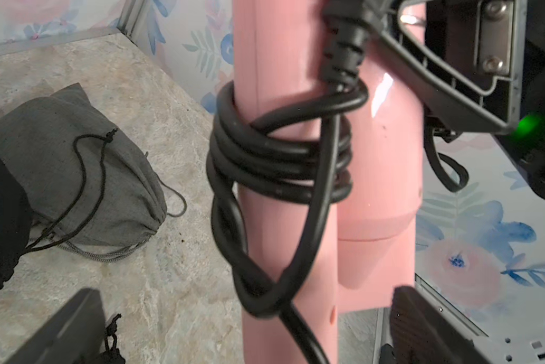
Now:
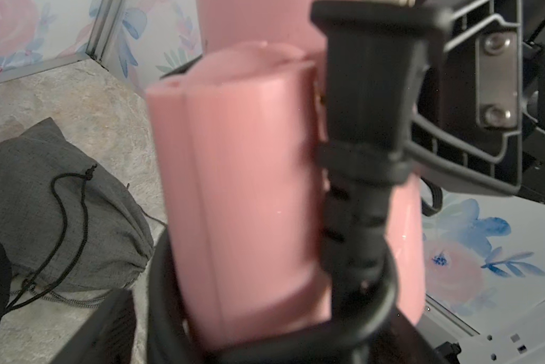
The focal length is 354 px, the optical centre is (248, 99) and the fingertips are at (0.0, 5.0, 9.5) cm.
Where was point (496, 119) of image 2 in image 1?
[491, 67]
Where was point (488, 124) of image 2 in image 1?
[485, 71]
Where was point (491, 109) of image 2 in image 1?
[487, 59]
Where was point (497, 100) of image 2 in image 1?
[493, 53]
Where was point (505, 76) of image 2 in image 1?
[501, 36]
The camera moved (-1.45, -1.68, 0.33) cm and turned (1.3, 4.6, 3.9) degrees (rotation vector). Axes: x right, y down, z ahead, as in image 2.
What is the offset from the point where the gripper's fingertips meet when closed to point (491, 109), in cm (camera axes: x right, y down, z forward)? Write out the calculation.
Same point in image 1: (487, 59)
Lens distortion: small
Without the rotation = (487, 59) rotated by (-1.3, -4.6, -3.9) degrees = (444, 54)
Parallax in y = 54 - 109 = -55 px
Pixels from centre = 54 - 99 = -45 px
Depth = (focal length × move down - pixels from centre × move ahead) / parallax = (354 × (-1.68) - (-45) × 0.33) / (-55) = (-594.72 - (-14.85)) / (-55) = -579.87 / (-55) = 10.5 cm
Right of the camera = (x - centre x) × depth / focal length = (491 - 248) × 10.5 / 354 = 7.2 cm
Down from the camera = (y - centre y) × depth / focal length = (109 - 99) × 10.5 / 354 = 0.3 cm
From the fingertips = (right, down, depth) - fingertips = (7.2, 0.3, 10.5) - (0.0, 5.0, 9.5) = (7.2, -4.7, 1.0) cm
Between the fingers? no
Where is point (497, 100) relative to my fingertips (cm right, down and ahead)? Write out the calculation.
Same point in image 1: (493, 53)
Lens distortion: small
Without the rotation = (493, 53) rotated by (-1.3, -4.6, -3.9) degrees = (449, 48)
Parallax in y = 48 - 100 = -52 px
Pixels from centre = 48 - 99 = -51 px
Depth = (focal length × move down - pixels from centre × move ahead) / parallax = (354 × (-1.68) - (-51) × 0.33) / (-52) = (-594.72 - (-16.83)) / (-52) = -577.89 / (-52) = 11.1 cm
Right of the camera = (x - centre x) × depth / focal length = (497 - 248) × 11.1 / 354 = 7.8 cm
Down from the camera = (y - centre y) × depth / focal length = (100 - 99) × 11.1 / 354 = 0.0 cm
From the fingertips = (right, down, depth) - fingertips = (7.8, 0.0, 11.1) - (0.0, 5.0, 9.5) = (7.8, -5.0, 1.6) cm
Between the fingers? no
